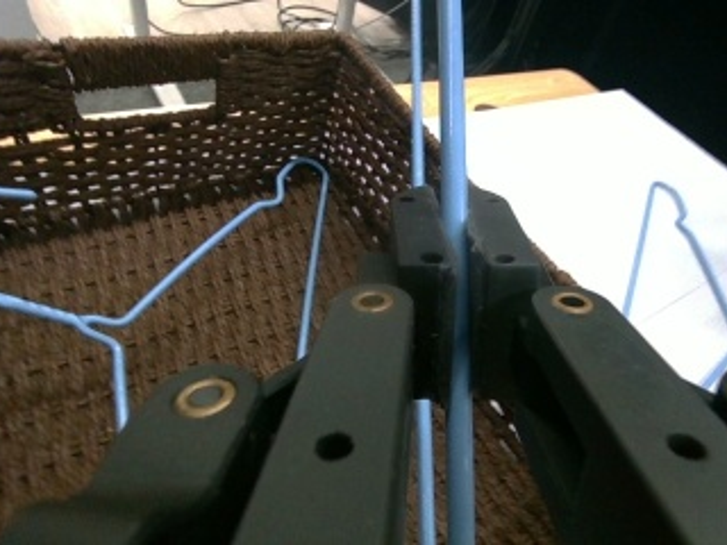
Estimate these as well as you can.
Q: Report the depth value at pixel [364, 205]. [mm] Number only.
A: 370
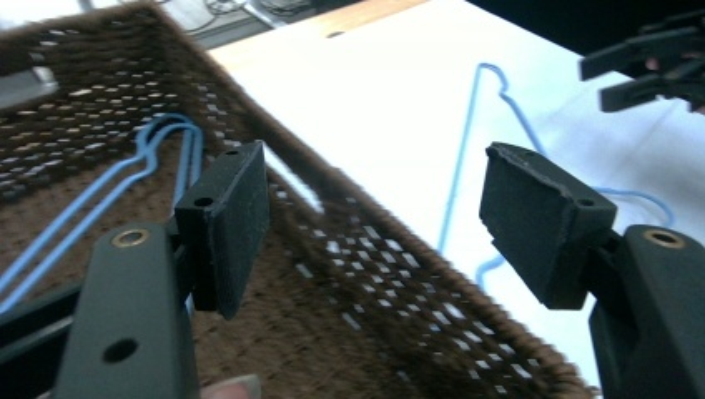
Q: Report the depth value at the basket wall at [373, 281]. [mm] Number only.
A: 211
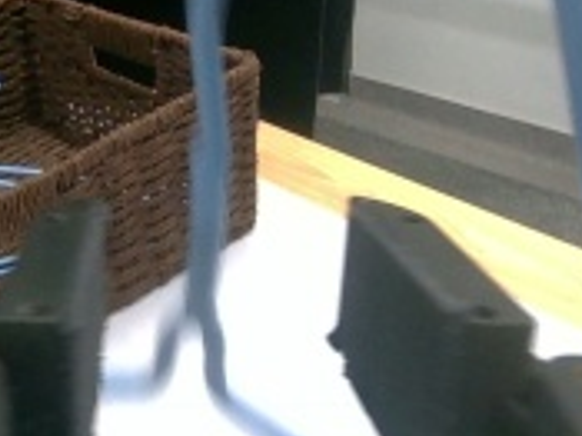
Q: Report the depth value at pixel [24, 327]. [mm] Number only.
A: 70
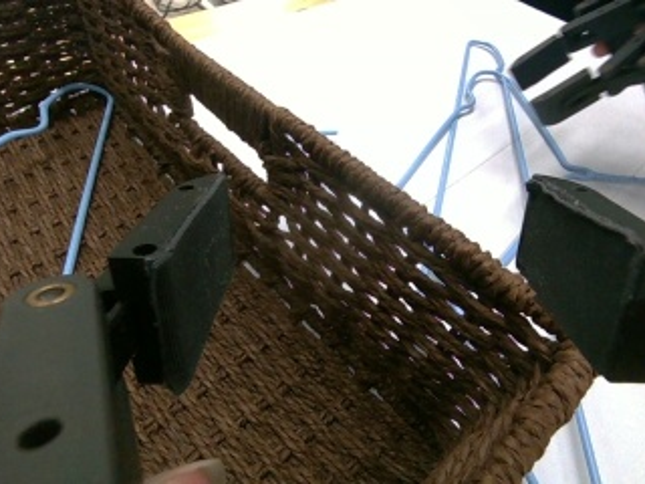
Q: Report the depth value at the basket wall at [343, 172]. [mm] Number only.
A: 167
